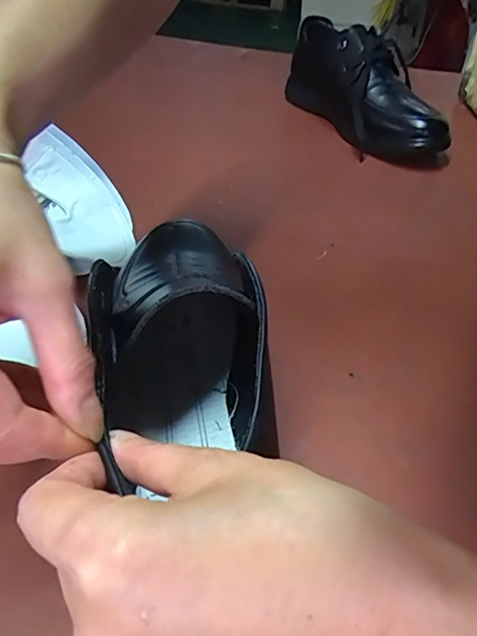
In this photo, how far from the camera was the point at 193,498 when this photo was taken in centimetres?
12.9

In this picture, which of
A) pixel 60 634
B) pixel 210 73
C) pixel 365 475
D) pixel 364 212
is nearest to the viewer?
pixel 60 634

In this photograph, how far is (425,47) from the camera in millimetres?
2235

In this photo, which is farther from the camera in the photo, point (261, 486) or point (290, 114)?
point (290, 114)

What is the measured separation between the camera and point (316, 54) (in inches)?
25.66

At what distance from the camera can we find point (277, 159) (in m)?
0.550

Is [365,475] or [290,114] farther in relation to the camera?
[290,114]

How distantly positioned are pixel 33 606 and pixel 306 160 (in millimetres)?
477

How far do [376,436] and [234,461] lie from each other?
16.0 centimetres

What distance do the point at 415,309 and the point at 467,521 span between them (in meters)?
0.169

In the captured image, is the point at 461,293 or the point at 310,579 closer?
the point at 310,579

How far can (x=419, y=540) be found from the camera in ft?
0.425

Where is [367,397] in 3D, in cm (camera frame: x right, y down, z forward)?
(7.8, 4.8, 30.1)

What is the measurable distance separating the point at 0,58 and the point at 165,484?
164 millimetres

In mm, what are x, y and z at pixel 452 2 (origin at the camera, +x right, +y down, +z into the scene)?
(923, -1361, 2132)

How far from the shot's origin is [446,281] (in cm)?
40.8

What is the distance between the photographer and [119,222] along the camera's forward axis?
435 mm

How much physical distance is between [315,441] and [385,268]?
0.617 feet

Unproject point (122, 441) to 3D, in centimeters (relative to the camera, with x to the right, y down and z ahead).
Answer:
(-4.3, 4.5, 18.3)

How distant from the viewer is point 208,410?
27.1cm

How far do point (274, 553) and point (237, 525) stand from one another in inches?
0.43

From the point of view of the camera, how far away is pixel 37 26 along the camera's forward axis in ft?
0.653

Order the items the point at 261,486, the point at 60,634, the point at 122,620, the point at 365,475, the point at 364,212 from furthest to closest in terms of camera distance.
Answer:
the point at 364,212 > the point at 365,475 > the point at 60,634 > the point at 261,486 > the point at 122,620
